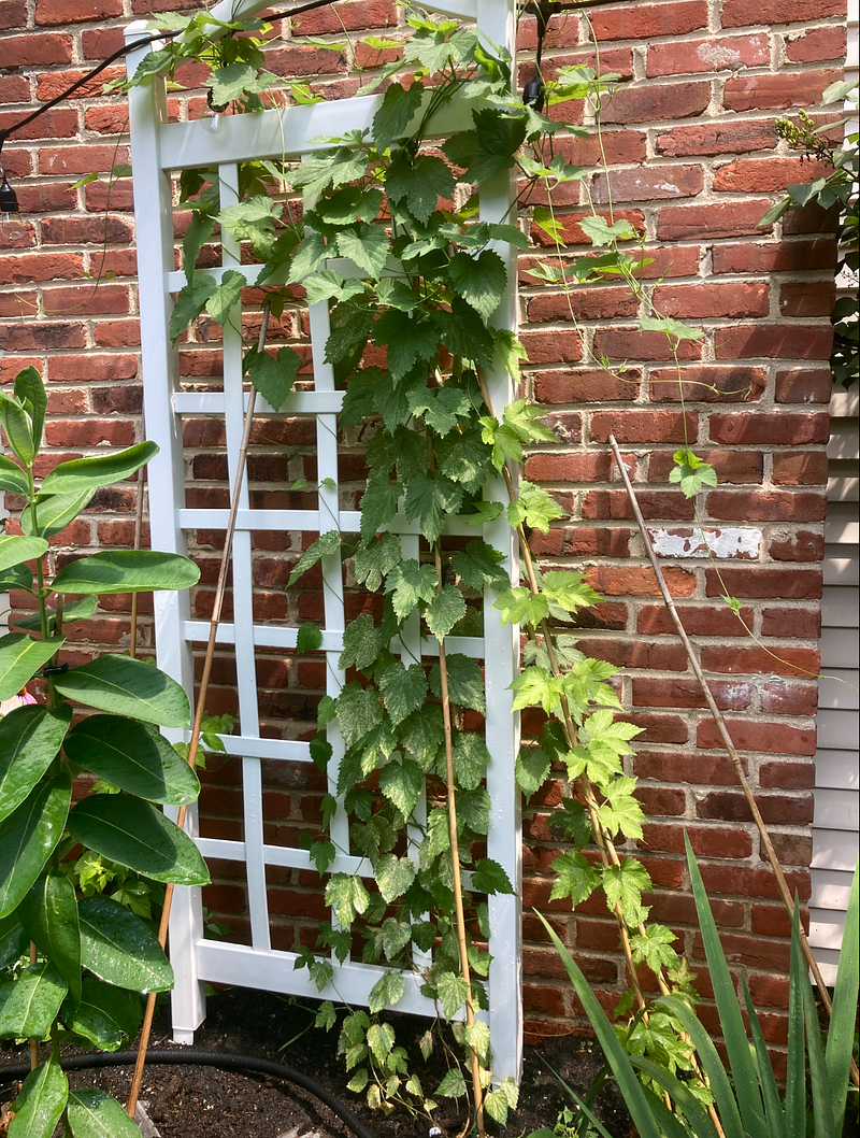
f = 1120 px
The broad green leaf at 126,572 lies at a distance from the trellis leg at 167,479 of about 1.2 feet.
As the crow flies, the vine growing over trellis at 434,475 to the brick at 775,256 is 2.1 feet.
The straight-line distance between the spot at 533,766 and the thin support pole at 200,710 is 1.7 feet.
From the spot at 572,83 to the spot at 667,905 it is 4.2 feet.
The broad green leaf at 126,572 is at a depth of 4.9 feet.
